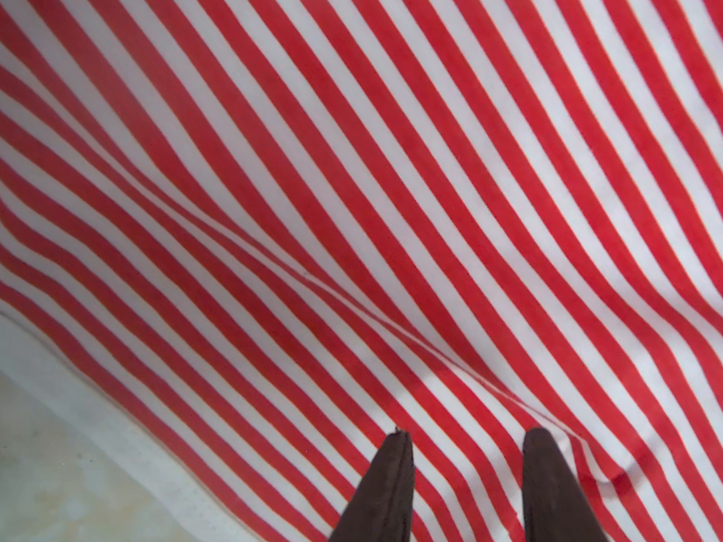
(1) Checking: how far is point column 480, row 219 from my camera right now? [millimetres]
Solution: Approximately 112 millimetres.
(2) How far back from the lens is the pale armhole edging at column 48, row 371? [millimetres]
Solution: Approximately 152 millimetres.
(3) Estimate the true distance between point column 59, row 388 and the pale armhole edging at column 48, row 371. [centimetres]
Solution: Approximately 0.6 centimetres.
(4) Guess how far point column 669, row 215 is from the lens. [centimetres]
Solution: Approximately 10.0 centimetres.
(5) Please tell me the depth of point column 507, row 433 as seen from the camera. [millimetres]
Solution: Approximately 133 millimetres.
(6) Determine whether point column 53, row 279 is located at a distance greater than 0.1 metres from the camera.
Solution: Yes.
